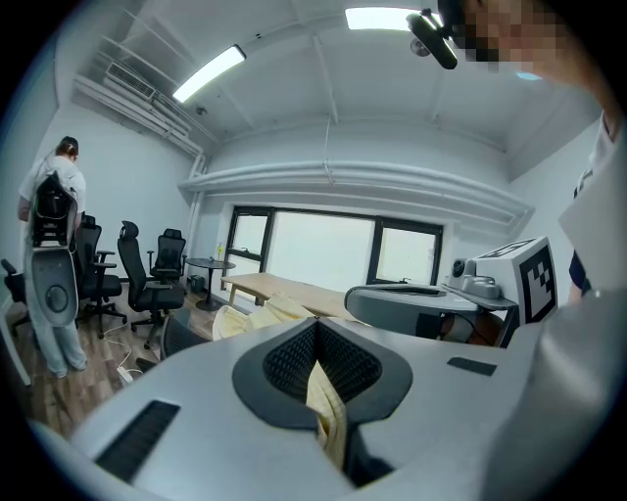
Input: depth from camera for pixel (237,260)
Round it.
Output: Depth: 284 cm.
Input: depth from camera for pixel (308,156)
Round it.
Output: Depth: 207 cm.
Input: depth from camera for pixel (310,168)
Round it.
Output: Depth: 153 cm.
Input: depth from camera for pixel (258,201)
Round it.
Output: Depth: 242 cm.
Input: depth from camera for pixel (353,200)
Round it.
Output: Depth: 196 cm.
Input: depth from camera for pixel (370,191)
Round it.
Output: Depth: 184 cm.
